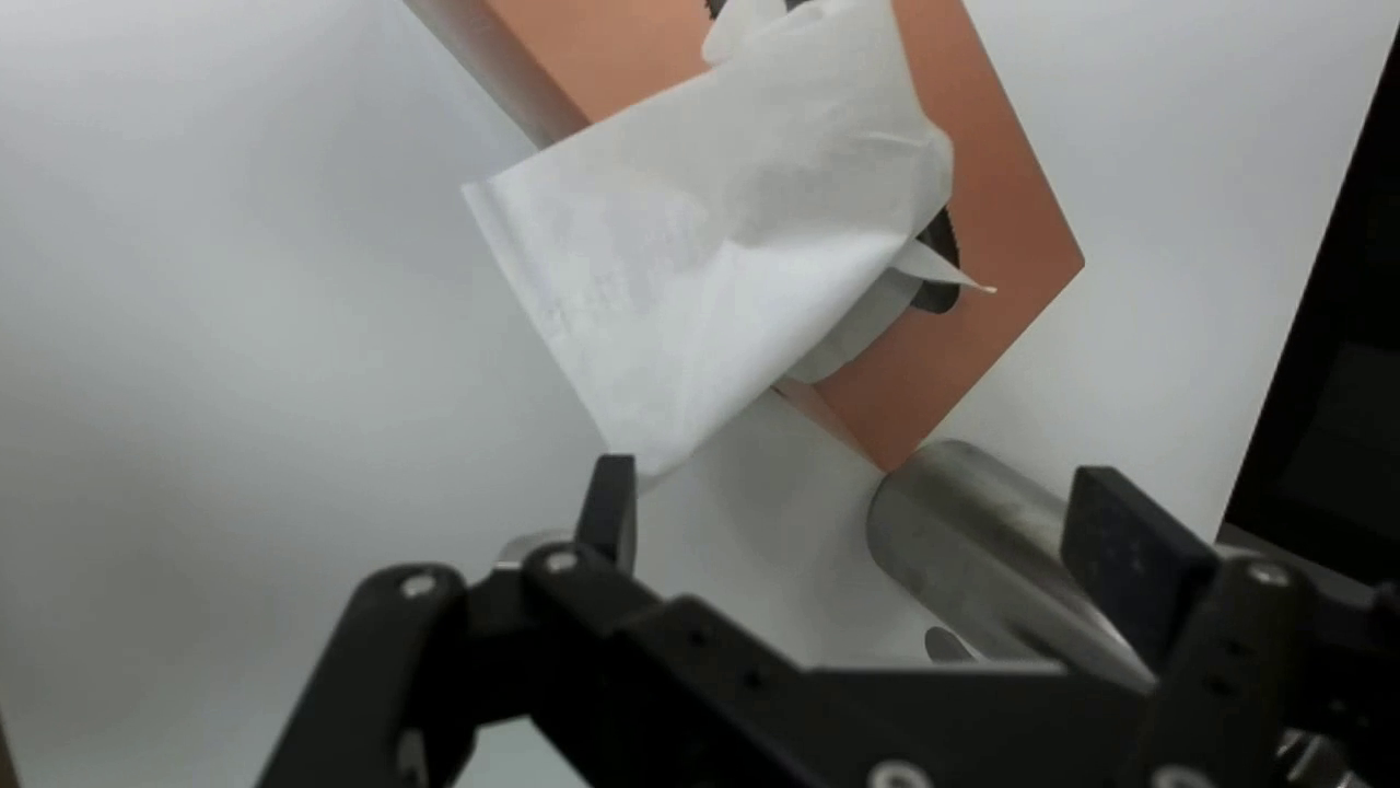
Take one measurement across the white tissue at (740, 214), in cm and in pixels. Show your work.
Real size ≈ 9.5 cm
Edge pixels: (542, 339), (918, 103)
Size in the image = √((918 − 542)² + (339 − 103)²) = 444 px
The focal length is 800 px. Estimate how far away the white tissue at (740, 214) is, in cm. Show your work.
Depth = focal length × real size / size in the image = 800 × 9.5 / 444 = 17.1 cm
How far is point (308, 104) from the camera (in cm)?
29.1
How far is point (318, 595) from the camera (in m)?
0.359
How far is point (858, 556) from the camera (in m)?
0.501
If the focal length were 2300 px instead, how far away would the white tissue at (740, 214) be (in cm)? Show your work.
Depth = focal length × real size / size in the image = 2300 × 9.5 / 444 = 49.2 cm
